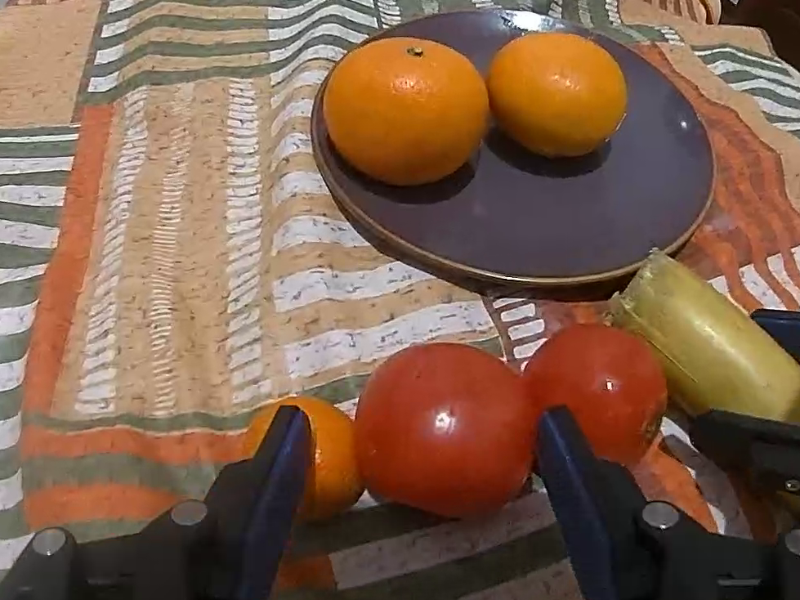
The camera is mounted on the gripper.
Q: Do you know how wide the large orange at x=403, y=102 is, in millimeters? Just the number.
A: 66
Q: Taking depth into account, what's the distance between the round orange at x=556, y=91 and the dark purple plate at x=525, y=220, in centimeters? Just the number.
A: 5.6
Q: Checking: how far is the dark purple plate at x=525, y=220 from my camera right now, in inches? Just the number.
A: 7.9
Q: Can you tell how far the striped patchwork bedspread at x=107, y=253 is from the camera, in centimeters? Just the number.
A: 18.9
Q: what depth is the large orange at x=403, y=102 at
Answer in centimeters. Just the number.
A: 17.9
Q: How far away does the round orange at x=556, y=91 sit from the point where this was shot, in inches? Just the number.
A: 7.6
